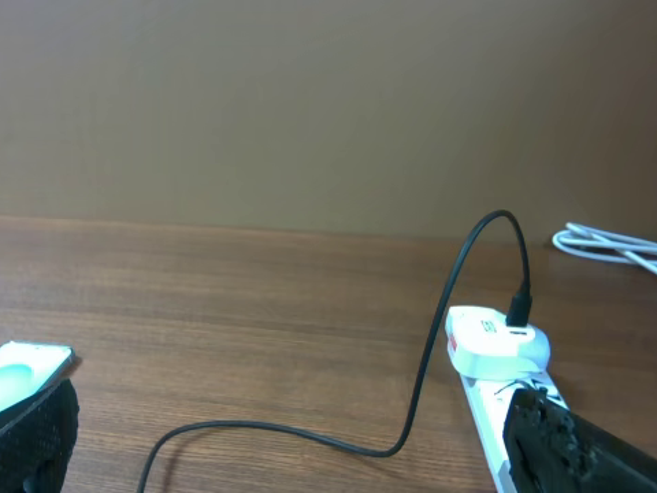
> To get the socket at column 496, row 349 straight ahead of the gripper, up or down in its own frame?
down
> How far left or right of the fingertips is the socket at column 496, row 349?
right: 14.9 centimeters
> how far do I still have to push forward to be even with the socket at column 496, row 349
19.5 centimeters
